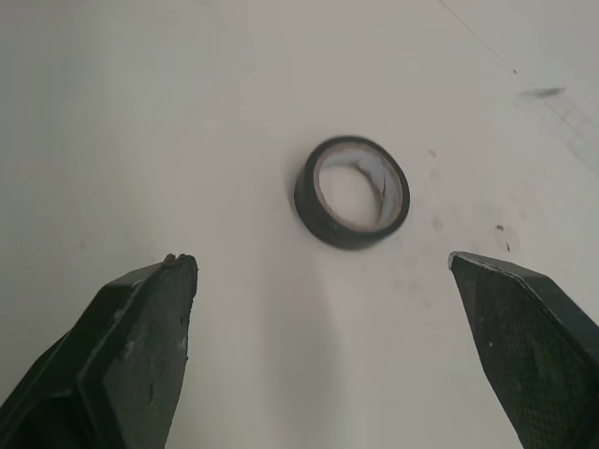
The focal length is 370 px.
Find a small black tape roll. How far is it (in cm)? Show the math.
Pixel: (329, 233)
Edge pixels: (311, 154), (390, 233)
Size in the image = sqrt((390 - 311)^2 + (233 - 154)^2) = 112 px
Real size: about 4.7 cm
Depth = focal length * real size / size in the image = 370 * 4.7 / 112 = 15.5 cm
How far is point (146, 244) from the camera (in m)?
0.128
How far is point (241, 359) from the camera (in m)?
0.124
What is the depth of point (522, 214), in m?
0.196
